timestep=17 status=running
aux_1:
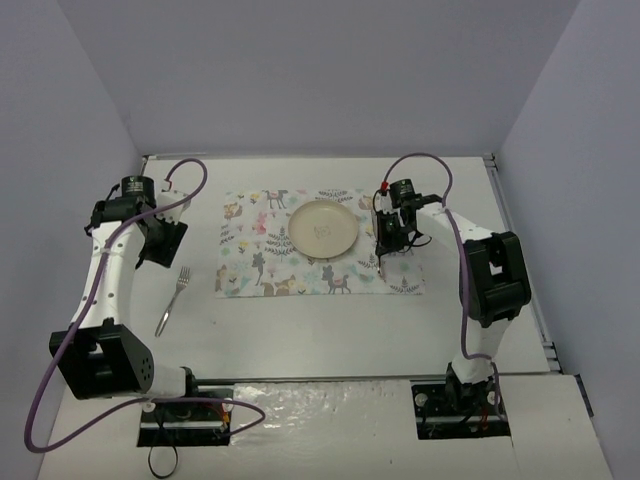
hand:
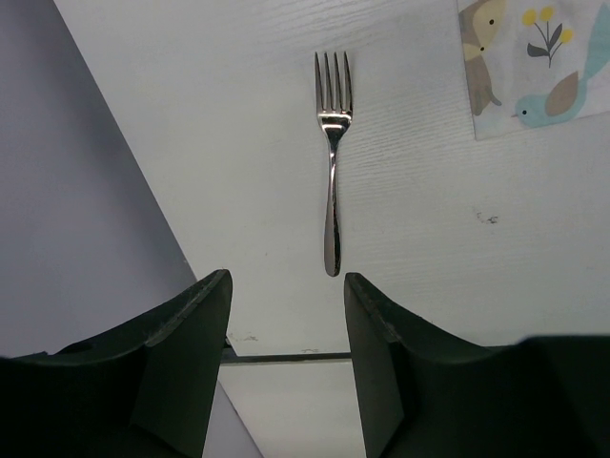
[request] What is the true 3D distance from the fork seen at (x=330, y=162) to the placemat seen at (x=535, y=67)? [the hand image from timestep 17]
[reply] 146 millimeters
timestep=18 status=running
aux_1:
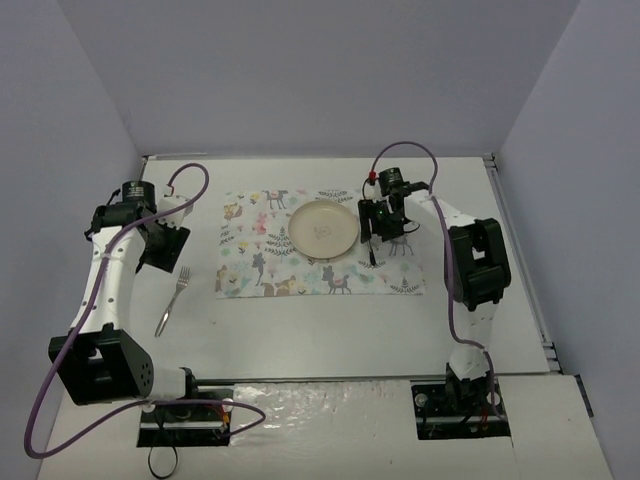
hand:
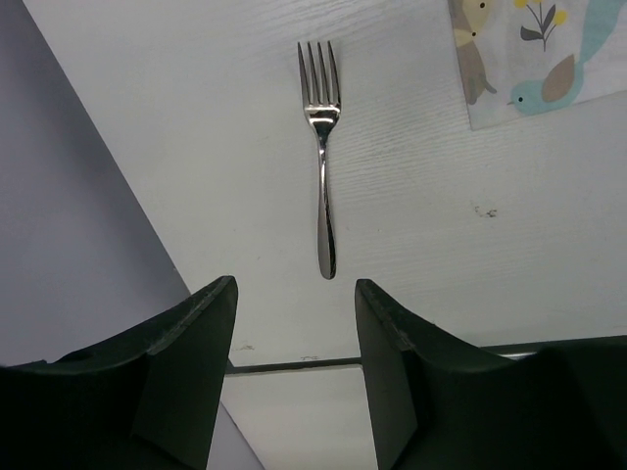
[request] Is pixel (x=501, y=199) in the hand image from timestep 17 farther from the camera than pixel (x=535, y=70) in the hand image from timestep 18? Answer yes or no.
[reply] yes
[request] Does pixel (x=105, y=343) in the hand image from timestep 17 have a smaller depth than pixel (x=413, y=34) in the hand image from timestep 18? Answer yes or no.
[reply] yes
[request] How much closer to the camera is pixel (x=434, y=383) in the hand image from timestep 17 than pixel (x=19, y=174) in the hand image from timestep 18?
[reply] 230 millimeters
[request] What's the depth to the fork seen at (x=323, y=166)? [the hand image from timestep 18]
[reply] 287 millimeters
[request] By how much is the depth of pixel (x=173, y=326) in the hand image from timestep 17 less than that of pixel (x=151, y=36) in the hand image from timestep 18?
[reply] 175 millimeters
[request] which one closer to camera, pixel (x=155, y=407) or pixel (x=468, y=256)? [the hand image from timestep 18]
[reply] pixel (x=155, y=407)
